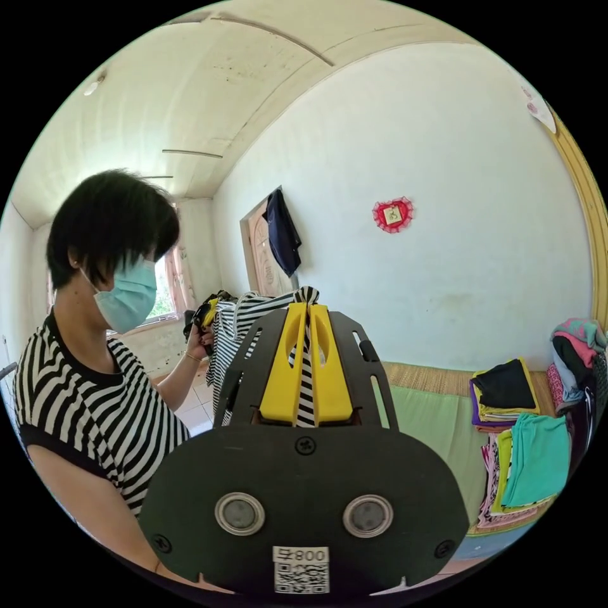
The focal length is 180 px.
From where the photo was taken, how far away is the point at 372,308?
4.705ft

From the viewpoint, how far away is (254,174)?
215.5 cm

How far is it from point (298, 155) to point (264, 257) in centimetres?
144.4

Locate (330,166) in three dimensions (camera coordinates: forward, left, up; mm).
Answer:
(1348, -236, 1329)

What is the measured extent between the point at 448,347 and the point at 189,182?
177.13 inches

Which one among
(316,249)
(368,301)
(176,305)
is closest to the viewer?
(368,301)

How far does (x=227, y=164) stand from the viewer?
236.8 cm

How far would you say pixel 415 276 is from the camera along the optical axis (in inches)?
44.46

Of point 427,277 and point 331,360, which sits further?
point 427,277

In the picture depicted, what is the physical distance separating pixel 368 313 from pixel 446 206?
40.94 inches

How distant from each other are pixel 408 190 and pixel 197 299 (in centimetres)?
383.0

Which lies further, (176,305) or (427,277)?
(176,305)

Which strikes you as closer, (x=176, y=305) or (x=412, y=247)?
(x=412, y=247)

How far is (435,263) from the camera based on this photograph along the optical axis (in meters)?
1.01

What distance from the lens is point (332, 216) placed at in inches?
59.12

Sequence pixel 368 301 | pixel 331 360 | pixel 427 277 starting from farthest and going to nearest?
pixel 368 301 → pixel 427 277 → pixel 331 360

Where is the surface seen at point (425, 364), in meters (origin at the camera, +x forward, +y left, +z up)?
(1.171, -0.954, -0.446)

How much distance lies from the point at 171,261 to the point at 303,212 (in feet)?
9.57

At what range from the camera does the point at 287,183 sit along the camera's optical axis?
176.4 centimetres

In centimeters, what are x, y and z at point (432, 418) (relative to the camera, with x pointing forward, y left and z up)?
(70.5, -69.3, -60.1)

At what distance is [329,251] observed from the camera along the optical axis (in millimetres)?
1619

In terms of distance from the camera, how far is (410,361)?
1.26 metres

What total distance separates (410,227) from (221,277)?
143.67 inches
